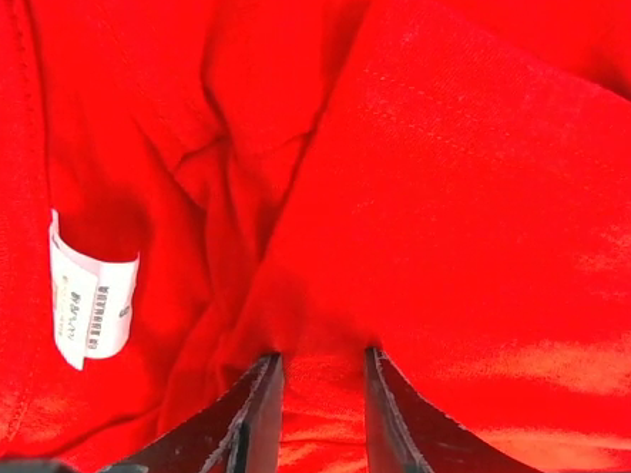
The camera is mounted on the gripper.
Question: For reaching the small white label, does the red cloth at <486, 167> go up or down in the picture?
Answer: Down

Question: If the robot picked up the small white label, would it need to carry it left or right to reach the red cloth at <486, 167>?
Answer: Right

